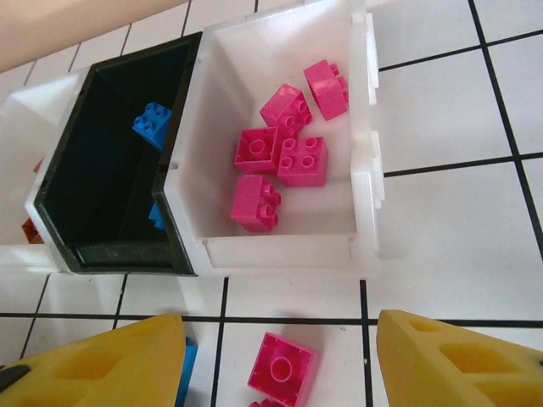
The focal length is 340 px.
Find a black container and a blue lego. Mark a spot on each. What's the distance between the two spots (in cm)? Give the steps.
Black container: at (104, 178), depth ≈ 29.6 cm
Blue lego: at (149, 125), depth ≈ 29.0 cm
Difference in the image plane ≈ 6.2 cm
Depth difference = 29.6 - 29.0 = 0.6 cm
Straight-line distance = √(difference in the image plane² + depth difference²) = √(6.2² + 0.6²) = 6.2 cm
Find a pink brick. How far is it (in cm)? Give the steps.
Pixel: (304, 156)
Opposite edges: (279, 161), (327, 161)
Apparent size = 327 - 279 = 48 px
Real size ≈ 3.5 cm
Distance from the camera = focal length · real size / apparent size = 340 · 3.5 / 48 = 24.8 cm
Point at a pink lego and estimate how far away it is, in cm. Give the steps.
Pixel: (328, 86)
Opposite edges: (316, 63), (341, 113)
Apparent size = √((341 - 316)² + (113 - 63)²) = 56 px
Real size ≈ 4.3 cm
Distance from the camera = focal length · real size / apparent size = 340 · 4.3 / 56 = 26.1 cm
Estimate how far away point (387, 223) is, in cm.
22.4
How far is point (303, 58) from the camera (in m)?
0.261
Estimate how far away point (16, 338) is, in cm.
30.8
